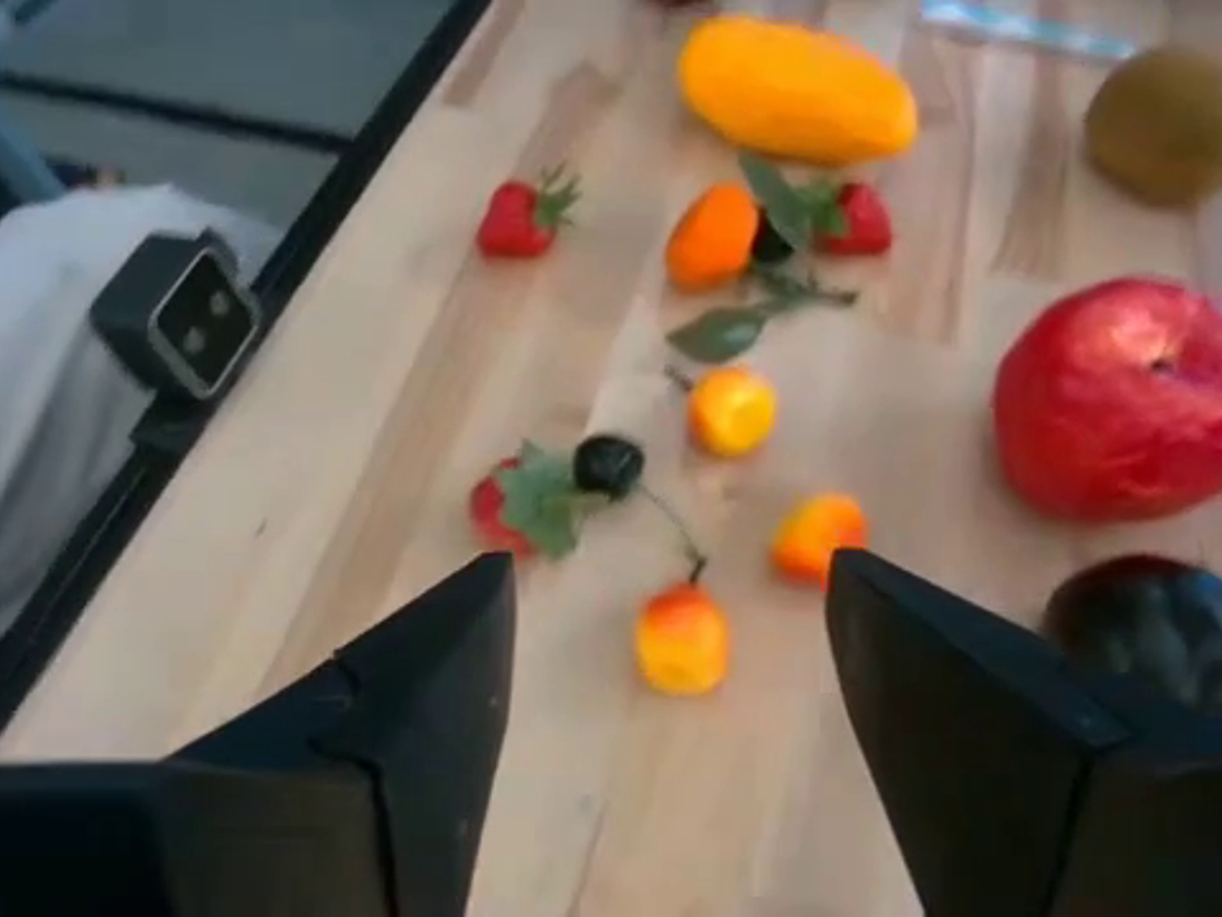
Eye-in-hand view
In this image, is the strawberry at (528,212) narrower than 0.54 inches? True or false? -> False
